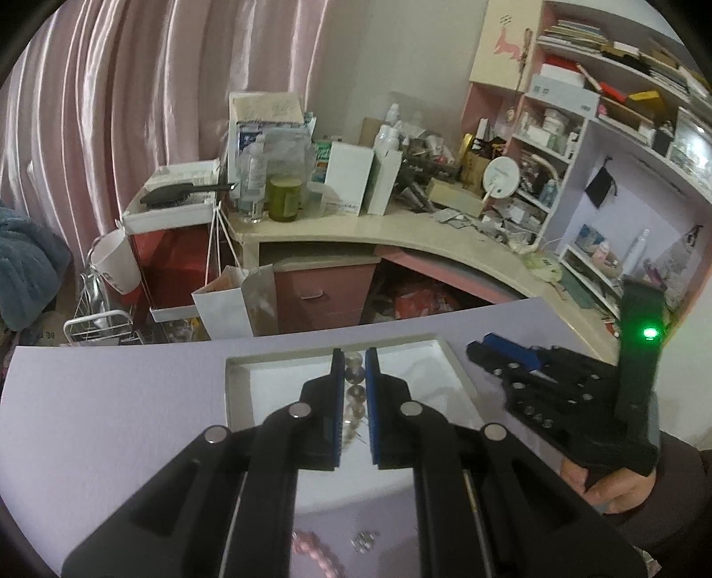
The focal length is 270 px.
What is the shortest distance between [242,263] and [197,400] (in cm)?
38.0

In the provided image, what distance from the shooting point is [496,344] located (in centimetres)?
20.7

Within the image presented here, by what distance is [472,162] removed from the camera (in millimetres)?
939

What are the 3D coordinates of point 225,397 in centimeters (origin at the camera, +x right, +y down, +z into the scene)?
(-13.4, 11.1, 24.6)

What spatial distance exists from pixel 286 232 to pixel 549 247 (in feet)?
2.931

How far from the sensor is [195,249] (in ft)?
1.868

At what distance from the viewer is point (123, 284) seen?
39.5 centimetres

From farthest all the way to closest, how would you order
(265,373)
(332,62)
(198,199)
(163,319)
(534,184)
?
(534,184)
(332,62)
(163,319)
(198,199)
(265,373)

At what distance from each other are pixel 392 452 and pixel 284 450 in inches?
1.20

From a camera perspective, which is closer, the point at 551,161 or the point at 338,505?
the point at 338,505

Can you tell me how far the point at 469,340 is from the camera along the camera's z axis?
42.8cm

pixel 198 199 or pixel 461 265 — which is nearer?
pixel 198 199

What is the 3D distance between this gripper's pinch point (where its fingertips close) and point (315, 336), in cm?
25.2

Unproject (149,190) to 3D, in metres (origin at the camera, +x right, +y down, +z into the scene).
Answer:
(-0.505, -0.245, 0.498)

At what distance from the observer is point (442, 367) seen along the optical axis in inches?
14.50

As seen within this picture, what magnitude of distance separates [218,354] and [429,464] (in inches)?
12.70

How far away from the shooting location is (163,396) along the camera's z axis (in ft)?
0.804

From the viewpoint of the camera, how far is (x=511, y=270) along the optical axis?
70.9 cm

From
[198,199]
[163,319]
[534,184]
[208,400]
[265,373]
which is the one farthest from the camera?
[534,184]

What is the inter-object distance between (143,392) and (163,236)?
1.463 feet

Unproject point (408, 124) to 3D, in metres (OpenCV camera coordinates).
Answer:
(0.192, -0.592, 0.834)

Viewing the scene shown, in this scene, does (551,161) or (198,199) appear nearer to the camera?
(198,199)

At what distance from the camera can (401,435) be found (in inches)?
2.92

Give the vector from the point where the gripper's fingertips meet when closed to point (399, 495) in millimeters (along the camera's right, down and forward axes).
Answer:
(47, 179, 93)

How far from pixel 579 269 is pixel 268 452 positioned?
104.3 centimetres

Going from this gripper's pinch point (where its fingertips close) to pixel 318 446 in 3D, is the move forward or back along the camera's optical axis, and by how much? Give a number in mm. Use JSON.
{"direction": "back", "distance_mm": 61}

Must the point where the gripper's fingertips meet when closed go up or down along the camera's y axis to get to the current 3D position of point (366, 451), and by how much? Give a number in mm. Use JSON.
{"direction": "down", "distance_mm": 139}
